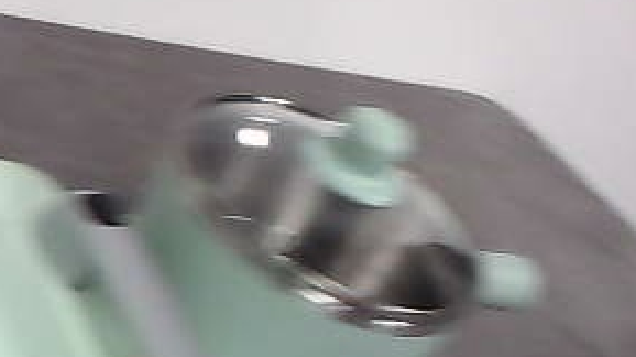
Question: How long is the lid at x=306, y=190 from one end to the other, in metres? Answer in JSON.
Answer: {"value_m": 0.150}

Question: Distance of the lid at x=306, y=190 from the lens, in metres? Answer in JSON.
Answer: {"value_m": 0.454}

